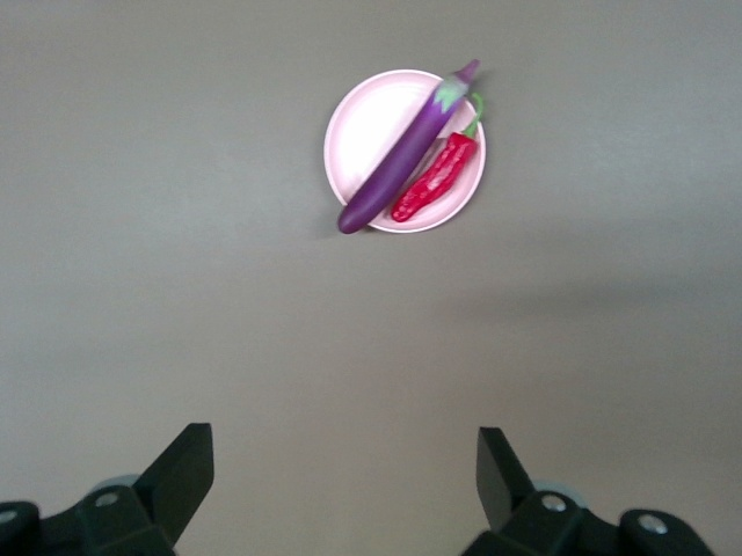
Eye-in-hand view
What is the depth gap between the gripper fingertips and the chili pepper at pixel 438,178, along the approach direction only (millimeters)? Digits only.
398
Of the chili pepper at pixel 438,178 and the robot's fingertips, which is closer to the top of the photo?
the chili pepper at pixel 438,178
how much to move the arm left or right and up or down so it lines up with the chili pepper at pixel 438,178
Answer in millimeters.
88 to the right, 155 up
